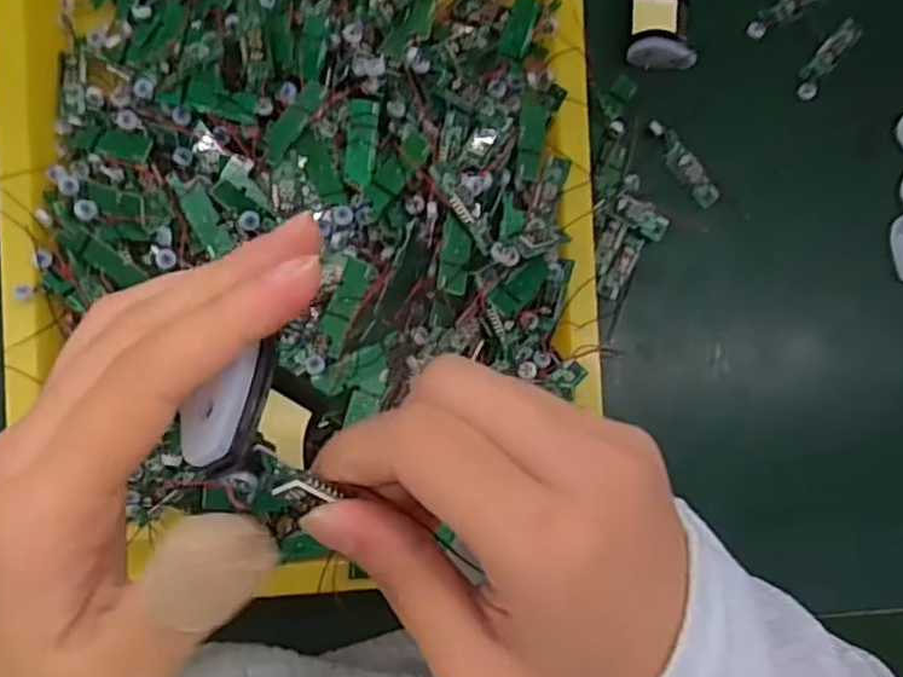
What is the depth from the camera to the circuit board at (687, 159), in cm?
39.1
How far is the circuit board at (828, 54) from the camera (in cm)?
40.3
